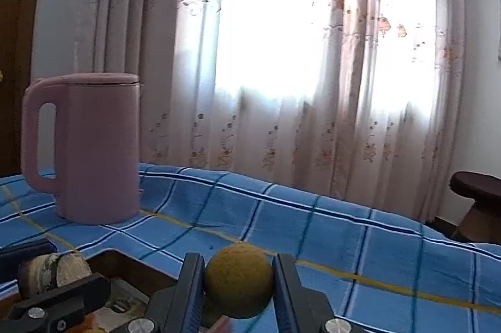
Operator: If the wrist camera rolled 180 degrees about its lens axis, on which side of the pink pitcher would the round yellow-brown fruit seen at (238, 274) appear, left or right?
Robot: left
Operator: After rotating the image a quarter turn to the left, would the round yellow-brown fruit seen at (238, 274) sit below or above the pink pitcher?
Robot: above
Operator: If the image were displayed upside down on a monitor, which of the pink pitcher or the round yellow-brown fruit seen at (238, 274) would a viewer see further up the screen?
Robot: the round yellow-brown fruit
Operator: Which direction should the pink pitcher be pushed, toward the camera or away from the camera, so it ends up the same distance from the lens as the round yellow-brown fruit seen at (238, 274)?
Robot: toward the camera
